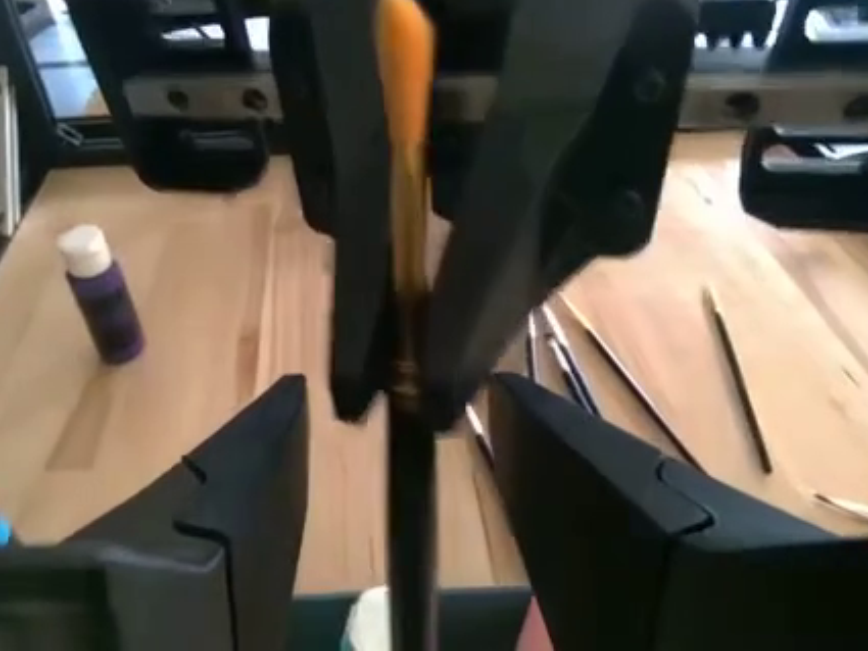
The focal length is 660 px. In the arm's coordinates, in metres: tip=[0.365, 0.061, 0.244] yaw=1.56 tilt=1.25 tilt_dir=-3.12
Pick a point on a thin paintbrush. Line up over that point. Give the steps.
Thin paintbrush: pixel (401, 266)
Spot straight below the gripper: (413, 396)
Error right in the image ≈ -0.001 m
Error up in the image ≈ 0.004 m
Image right, in the arm's axes = (cos(yaw), sin(yaw)) = (cos(1.56), sin(1.56)) = (0.011, 1.000)
Image up, in the arm's axes = (-sin(yaw), cos(yaw)) = (-1.000, 0.011)
Move = error right * image right + error up * image up = -0.001 * (0.011, 1.000) + 0.004 * (-1.000, 0.011) = (-0.004, -0.001) m
Target = tip + move = (0.365, 0.061) + (-0.004, -0.001) = (0.361, 0.060) m
Distance to move = sqrt((-0.004)^2 + (-0.001)^2) = 0.004 m
Lined up before the move (within 0.02 m)? 0.004 < 0.02, so yes
